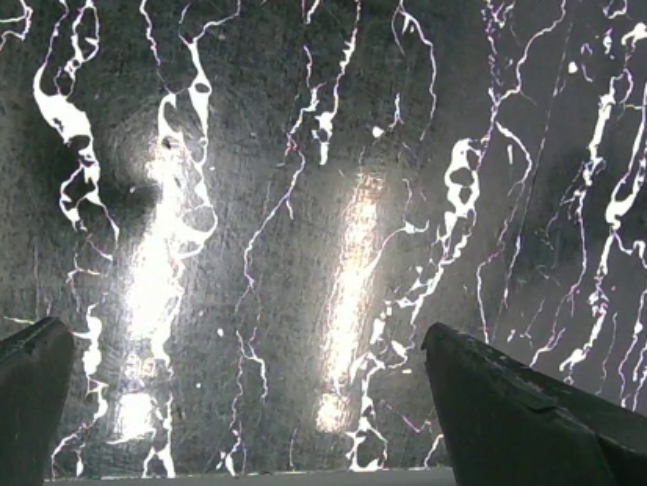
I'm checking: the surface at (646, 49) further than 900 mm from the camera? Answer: No
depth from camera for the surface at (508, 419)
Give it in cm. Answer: 10.6 cm or so.
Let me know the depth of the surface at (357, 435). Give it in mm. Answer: Around 361 mm.
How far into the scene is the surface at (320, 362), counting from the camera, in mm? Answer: It's roughly 340 mm from the lens.
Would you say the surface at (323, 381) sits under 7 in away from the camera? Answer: No
